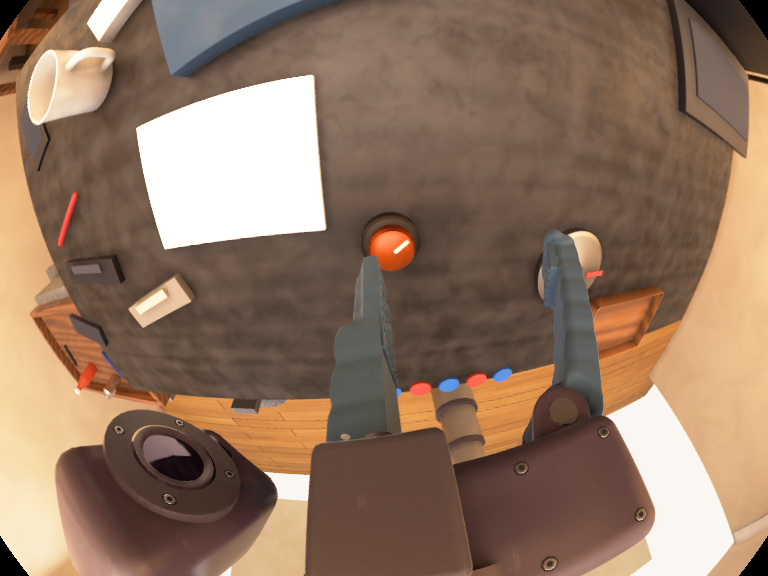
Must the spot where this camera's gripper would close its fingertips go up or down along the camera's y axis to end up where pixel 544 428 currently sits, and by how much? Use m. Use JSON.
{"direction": "down", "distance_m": 0.057}

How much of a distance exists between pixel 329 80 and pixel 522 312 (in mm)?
380

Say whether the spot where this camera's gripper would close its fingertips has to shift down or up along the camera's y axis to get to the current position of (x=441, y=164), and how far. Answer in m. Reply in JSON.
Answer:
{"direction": "up", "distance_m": 0.115}

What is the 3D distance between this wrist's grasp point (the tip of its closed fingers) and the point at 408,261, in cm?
8.0

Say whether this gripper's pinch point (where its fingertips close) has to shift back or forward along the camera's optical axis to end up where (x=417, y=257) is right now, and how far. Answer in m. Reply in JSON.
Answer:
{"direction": "forward", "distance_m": 0.108}

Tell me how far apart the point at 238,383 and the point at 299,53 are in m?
0.491

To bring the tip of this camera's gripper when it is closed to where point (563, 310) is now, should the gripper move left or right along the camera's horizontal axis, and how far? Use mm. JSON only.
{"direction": "right", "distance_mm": 87}

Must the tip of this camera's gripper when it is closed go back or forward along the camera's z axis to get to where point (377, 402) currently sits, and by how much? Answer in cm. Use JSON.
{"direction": "back", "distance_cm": 11.0}

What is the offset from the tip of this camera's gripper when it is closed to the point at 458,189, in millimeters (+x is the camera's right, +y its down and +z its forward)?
(79, -94, 66)

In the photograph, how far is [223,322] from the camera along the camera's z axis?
0.347 meters

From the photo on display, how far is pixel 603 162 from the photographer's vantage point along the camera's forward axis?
247 mm

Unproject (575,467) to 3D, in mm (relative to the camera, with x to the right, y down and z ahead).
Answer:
(51, 48, 50)

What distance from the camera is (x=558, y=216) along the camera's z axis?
289 millimetres

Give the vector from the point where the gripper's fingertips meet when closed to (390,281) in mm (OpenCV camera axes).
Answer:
(9, 2, 123)

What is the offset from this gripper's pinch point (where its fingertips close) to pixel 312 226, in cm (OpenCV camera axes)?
(-7.3, -5.4, 7.2)

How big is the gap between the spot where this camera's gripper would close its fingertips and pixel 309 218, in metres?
0.118

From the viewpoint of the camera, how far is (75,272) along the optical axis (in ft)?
0.829

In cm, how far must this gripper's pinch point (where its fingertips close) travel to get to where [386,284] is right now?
12.5

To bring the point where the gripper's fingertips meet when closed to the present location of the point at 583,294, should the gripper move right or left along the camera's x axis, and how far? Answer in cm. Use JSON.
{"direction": "right", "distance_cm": 10.0}

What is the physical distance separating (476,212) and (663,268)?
1.511 feet
